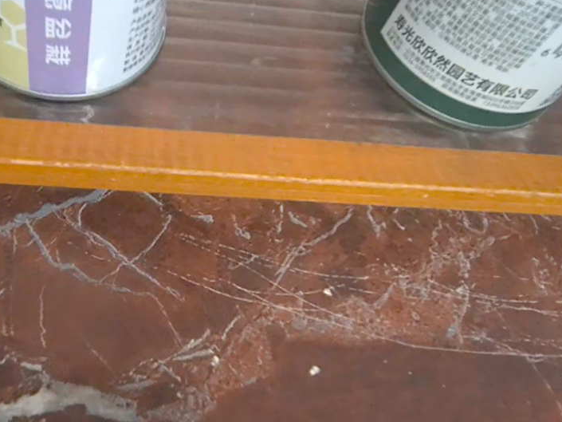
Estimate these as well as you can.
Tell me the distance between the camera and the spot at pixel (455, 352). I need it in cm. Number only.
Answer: 19.4
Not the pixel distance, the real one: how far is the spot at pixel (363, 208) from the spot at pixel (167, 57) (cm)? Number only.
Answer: 9.0
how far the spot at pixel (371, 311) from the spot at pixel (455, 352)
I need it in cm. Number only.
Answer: 2.8
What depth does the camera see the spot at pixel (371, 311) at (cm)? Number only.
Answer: 19.0
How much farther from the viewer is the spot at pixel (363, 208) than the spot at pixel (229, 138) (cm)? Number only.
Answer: 3.5
